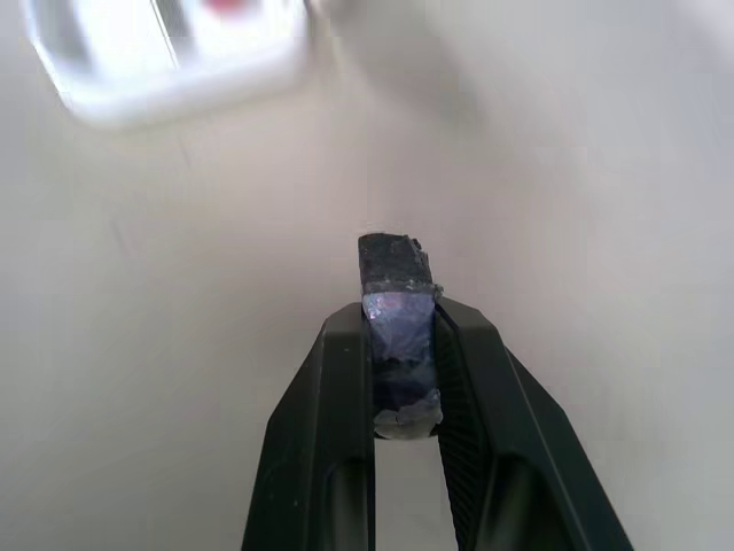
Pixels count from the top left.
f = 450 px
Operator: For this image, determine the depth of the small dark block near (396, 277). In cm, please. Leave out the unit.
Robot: 9.0
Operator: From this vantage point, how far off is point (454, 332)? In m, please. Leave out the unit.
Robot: 0.075
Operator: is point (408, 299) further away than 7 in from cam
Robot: No.
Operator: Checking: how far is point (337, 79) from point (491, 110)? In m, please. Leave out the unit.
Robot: 0.057
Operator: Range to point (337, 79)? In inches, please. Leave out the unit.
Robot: 6.4
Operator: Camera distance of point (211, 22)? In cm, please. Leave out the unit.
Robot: 16.2
